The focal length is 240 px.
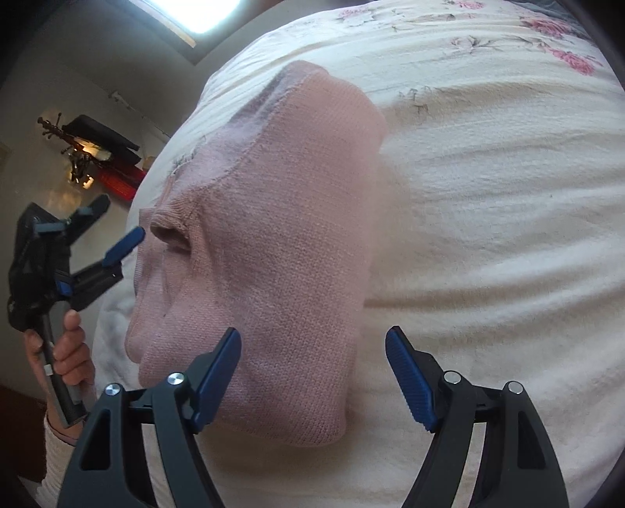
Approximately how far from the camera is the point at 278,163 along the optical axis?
14.3 centimetres

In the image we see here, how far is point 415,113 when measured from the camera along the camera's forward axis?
0.177 metres

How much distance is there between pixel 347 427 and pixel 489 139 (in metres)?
0.250

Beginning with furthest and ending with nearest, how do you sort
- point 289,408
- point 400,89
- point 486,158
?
point 400,89 > point 486,158 > point 289,408

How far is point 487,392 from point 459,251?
9.6cm

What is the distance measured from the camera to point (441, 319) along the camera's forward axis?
0.417ft

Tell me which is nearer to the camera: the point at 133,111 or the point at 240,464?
the point at 240,464

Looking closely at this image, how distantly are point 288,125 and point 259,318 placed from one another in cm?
12.8

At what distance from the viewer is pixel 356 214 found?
5.91 inches

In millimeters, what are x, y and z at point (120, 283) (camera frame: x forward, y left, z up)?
(322, 336, -33)

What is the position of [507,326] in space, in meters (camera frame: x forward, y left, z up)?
(0.106, -0.118, -0.037)

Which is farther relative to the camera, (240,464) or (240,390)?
(240,464)

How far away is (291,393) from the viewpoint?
11.6 centimetres

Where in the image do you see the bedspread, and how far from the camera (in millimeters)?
(488,195), 135 millimeters

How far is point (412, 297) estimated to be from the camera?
0.456ft

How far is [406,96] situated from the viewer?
0.620 feet

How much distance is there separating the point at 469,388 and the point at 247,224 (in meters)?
0.138

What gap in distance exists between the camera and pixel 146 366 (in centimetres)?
11.8
